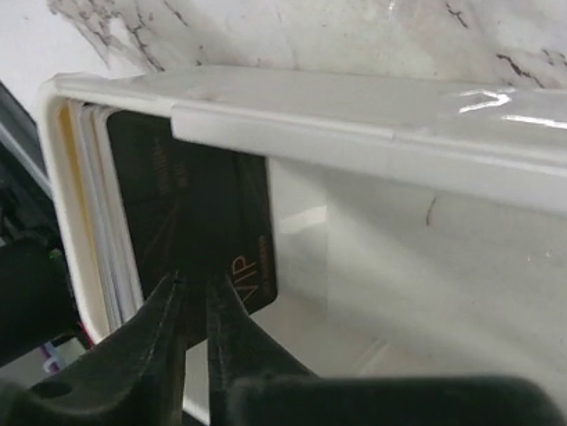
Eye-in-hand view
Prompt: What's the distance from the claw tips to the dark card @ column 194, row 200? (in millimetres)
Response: 34 mm

